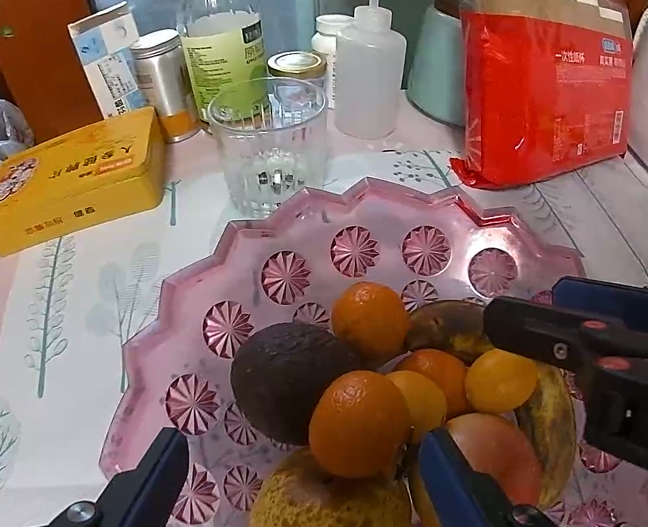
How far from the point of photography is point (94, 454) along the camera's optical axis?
187 mm

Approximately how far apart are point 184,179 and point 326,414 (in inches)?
10.77

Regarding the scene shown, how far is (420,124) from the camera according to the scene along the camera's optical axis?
0.393m

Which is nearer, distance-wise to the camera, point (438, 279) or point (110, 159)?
point (438, 279)

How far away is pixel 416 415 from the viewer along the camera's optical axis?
5.91 inches

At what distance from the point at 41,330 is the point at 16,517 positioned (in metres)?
0.141

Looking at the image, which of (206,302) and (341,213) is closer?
(206,302)

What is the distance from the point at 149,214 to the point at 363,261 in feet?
0.625

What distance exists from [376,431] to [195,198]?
0.841 ft

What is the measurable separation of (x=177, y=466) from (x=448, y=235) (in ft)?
0.631

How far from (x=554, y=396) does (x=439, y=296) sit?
91 mm

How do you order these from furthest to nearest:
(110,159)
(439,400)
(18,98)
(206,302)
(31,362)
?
1. (18,98)
2. (110,159)
3. (31,362)
4. (206,302)
5. (439,400)

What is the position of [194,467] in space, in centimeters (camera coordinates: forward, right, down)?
(15.2, -5.9, 9.1)

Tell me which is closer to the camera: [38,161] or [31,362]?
[31,362]

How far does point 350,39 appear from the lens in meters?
0.298

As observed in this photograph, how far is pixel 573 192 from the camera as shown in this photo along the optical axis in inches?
13.71

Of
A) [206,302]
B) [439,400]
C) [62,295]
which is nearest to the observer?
[439,400]

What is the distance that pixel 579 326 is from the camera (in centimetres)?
9.5

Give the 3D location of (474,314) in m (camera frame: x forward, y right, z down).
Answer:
(0.201, 0.082, 0.025)

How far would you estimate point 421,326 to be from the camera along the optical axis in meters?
0.207

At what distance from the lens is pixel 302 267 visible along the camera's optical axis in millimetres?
220

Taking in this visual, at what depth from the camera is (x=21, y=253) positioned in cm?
28.6

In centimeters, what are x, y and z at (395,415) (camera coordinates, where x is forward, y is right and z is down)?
(12.9, 2.6, 5.2)
